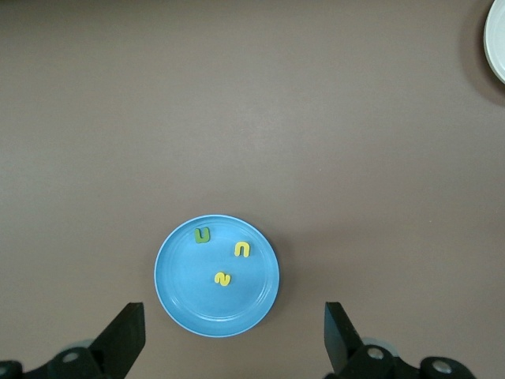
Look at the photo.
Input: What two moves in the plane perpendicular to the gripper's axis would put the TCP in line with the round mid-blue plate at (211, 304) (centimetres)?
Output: Go 6.2 centimetres to the left and 14.9 centimetres down.
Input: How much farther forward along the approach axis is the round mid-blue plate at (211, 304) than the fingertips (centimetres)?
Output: Looks like 32.3 centimetres.
